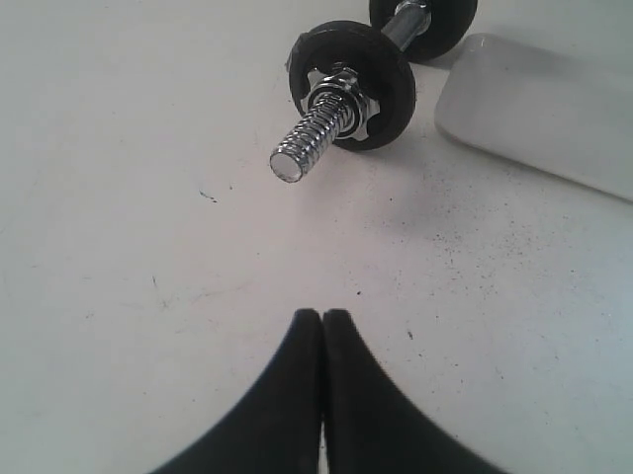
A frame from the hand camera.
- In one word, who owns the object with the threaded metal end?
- Unknown
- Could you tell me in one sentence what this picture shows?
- A dumbbell with black weight plates and a threaded metal bar lies on a scuffed white surface beside a pale, flat, round-cornered object, with dark gripper jaws at the bottom edge.
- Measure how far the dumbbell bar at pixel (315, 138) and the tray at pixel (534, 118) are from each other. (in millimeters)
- The distance is about 242 mm.
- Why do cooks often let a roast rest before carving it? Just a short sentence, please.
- Resting helps the meat keep more of its juices when it is cut.
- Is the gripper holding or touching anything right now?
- No, its dark jaws appear closed with nothing held between them.
